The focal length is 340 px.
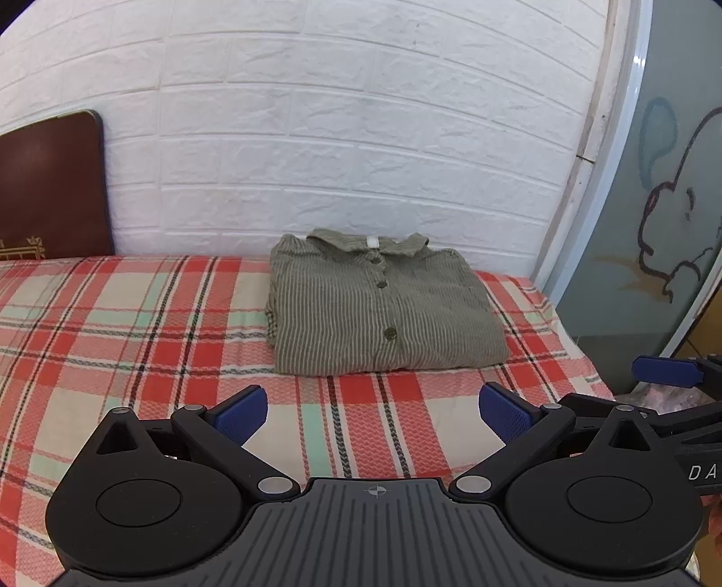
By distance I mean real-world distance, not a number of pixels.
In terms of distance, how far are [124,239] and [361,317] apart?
0.44 m

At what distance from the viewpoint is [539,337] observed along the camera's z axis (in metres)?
0.43

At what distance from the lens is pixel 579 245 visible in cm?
59.0

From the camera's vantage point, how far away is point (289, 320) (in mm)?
320

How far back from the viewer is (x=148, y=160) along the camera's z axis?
1.268 ft

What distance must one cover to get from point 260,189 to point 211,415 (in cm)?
43.2

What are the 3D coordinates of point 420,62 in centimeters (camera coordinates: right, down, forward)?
(6.6, -34.5, 38.5)

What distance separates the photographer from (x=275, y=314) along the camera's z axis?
0.34 meters

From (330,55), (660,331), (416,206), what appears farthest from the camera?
(660,331)

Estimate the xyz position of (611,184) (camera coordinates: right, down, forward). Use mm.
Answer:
(482, -247, 528)

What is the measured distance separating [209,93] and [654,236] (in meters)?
1.00

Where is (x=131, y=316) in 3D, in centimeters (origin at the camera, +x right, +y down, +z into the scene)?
(-30.0, 1.3, 34.0)

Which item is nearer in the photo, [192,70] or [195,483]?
[195,483]

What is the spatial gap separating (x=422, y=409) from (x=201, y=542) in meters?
0.30

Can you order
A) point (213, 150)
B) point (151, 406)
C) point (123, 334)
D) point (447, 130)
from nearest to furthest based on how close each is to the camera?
point (151, 406), point (123, 334), point (213, 150), point (447, 130)

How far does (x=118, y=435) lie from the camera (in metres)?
0.07

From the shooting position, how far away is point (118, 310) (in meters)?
0.34

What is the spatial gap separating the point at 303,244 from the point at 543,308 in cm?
38.0

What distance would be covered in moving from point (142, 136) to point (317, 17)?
298 mm

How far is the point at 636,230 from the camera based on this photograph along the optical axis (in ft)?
2.01

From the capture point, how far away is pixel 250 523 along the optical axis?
0.158ft

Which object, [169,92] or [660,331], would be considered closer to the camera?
[169,92]

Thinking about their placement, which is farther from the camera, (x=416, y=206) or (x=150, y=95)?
(x=416, y=206)
